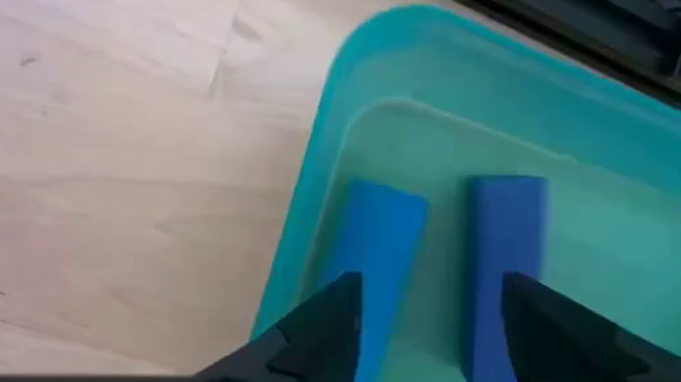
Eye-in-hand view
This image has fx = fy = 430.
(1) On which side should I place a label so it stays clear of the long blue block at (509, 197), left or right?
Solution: left
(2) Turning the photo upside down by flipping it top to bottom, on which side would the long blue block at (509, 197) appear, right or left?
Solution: right
